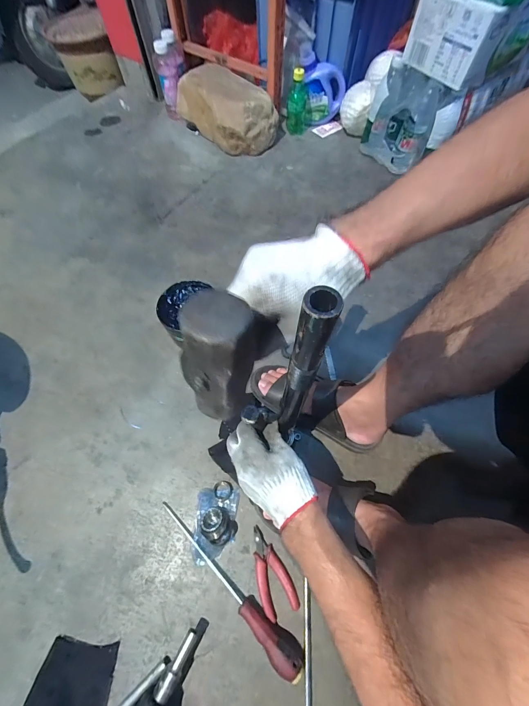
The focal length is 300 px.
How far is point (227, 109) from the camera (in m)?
0.880
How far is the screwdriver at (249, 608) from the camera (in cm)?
46.1
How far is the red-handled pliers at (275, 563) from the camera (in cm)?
47.8
